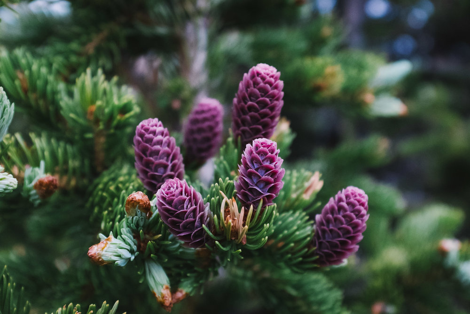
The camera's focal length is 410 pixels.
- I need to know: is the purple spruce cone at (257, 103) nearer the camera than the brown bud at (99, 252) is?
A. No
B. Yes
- A
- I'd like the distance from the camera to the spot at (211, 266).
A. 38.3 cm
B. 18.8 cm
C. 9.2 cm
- B
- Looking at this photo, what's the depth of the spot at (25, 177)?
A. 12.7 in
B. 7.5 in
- B
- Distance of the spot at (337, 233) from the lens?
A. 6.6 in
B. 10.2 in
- A
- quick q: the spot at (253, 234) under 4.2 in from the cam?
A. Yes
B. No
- B
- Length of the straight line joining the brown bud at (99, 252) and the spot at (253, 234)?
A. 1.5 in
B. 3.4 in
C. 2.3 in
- C
